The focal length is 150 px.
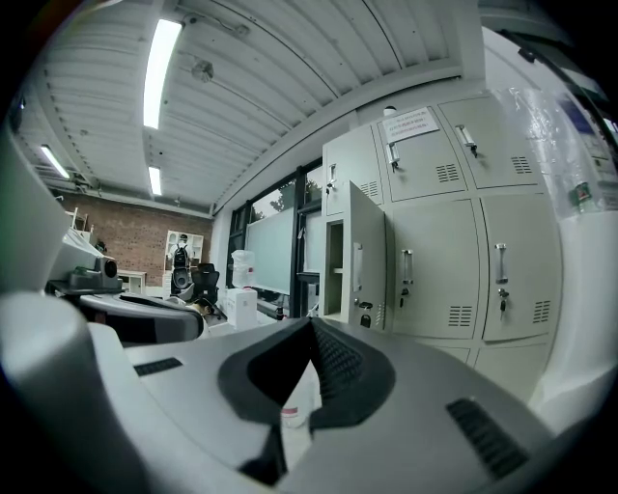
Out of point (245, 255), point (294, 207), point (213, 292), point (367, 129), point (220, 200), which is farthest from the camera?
point (220, 200)

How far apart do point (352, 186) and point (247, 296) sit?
67.62 inches

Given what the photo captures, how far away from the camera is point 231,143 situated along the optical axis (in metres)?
1.766

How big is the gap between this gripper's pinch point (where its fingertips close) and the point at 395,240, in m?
0.460

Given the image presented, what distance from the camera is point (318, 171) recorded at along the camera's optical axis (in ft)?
6.200

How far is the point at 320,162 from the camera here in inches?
72.33

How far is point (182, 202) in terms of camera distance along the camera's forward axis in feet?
11.088

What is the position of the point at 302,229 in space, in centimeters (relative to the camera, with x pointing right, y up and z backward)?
(-11.8, 21.7, -181.8)

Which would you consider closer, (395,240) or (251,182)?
(395,240)

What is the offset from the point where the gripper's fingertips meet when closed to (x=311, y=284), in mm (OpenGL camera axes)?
(-2, -427, -1709)

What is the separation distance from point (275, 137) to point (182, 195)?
10.929 feet

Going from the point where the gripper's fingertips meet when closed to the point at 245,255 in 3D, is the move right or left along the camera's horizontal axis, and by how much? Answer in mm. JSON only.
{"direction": "left", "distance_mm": 808}

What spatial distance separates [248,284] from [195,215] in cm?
367.2

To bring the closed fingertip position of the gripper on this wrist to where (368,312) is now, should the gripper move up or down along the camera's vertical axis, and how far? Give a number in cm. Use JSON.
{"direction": "down", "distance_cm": 11.7}

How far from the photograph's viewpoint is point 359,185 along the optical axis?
0.571 m

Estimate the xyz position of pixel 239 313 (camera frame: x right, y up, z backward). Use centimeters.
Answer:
(-83.8, -77.6, -150.9)

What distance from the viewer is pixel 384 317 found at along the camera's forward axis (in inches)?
17.48

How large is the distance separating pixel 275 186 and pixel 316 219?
4.045 ft

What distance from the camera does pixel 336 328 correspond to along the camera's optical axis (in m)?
0.094

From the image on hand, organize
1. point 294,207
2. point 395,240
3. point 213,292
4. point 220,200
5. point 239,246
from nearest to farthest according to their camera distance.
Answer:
point 395,240 < point 294,207 < point 213,292 < point 239,246 < point 220,200

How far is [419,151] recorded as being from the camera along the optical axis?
41.2cm

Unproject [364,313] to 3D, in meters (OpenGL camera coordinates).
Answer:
(0.127, -0.163, -0.326)

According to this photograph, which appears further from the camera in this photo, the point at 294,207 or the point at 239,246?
the point at 239,246

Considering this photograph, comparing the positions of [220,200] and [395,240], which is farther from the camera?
[220,200]

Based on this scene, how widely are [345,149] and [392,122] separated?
10.15 inches

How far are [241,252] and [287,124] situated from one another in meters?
1.734

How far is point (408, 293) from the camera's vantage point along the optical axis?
0.402m
